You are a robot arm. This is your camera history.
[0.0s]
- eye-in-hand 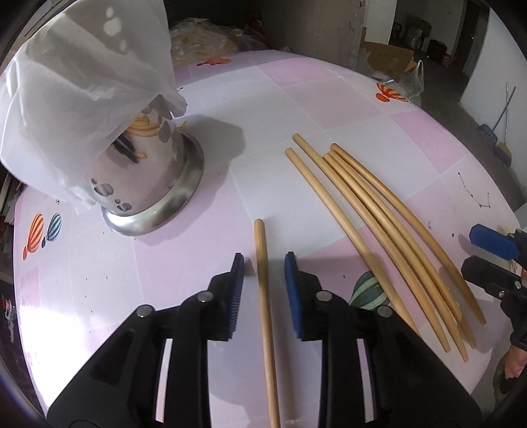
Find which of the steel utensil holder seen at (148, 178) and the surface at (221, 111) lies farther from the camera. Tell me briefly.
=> The surface at (221, 111), I'd say.
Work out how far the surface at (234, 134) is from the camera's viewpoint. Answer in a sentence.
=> The surface at (234, 134) sits about 0.188 m away.
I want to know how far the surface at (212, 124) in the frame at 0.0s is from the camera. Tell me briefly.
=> Depth: 0.197 m.
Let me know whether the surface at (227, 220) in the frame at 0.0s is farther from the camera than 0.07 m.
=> yes
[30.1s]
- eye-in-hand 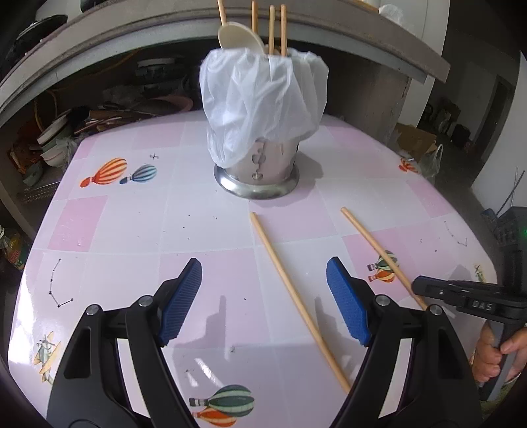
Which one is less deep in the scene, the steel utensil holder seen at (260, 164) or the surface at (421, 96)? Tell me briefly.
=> Closer: the steel utensil holder seen at (260, 164)
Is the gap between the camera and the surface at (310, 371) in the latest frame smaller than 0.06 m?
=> no
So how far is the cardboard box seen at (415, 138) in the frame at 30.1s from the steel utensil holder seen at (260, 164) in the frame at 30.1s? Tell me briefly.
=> Estimated: 0.970 m.
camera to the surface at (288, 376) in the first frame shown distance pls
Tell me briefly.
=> 0.095 m.
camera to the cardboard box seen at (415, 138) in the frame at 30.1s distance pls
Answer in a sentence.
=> It's roughly 0.755 m from the lens.
